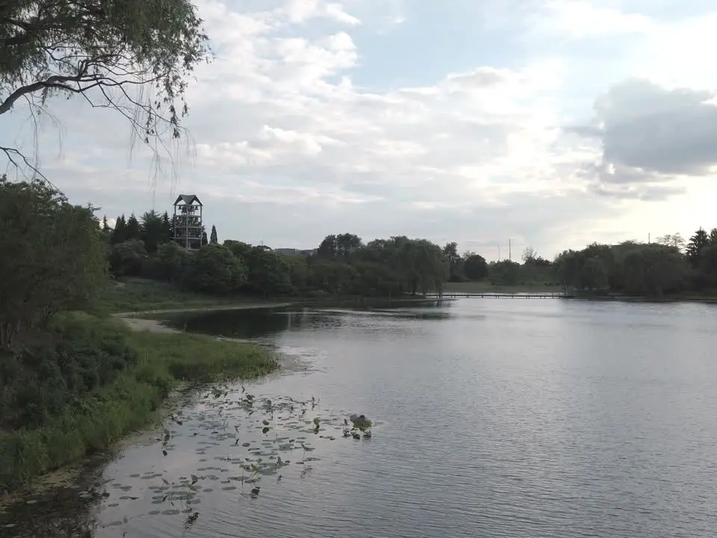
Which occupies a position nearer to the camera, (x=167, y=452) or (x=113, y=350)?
(x=167, y=452)

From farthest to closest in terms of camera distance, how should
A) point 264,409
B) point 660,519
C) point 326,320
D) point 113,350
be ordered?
point 326,320, point 113,350, point 264,409, point 660,519

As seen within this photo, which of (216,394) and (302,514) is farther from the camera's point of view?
(216,394)

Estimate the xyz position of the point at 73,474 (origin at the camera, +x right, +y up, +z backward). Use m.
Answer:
(-5.43, -3.91, -12.98)

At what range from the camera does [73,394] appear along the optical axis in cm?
1723

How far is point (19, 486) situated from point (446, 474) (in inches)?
316

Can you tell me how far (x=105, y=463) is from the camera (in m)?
13.8

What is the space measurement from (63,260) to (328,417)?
987cm

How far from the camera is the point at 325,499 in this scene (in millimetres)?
12273

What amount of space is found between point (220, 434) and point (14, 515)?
6174mm

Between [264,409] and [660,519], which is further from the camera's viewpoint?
[264,409]

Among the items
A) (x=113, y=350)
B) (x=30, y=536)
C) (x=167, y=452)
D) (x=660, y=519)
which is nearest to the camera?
(x=30, y=536)

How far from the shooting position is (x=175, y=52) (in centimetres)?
1246

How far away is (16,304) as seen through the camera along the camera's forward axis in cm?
2081

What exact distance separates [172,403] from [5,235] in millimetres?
6866

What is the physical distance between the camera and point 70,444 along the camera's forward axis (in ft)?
45.5

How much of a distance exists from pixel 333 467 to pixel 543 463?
15.2 ft

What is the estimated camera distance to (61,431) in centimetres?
1432

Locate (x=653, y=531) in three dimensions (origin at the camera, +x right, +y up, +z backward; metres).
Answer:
(4.81, -4.29, -11.13)

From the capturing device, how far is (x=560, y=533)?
10945 mm

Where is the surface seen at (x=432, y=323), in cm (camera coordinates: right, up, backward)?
(629, -470, -5831)

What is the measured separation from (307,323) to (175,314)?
19208 millimetres

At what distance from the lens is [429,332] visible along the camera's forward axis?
160 ft
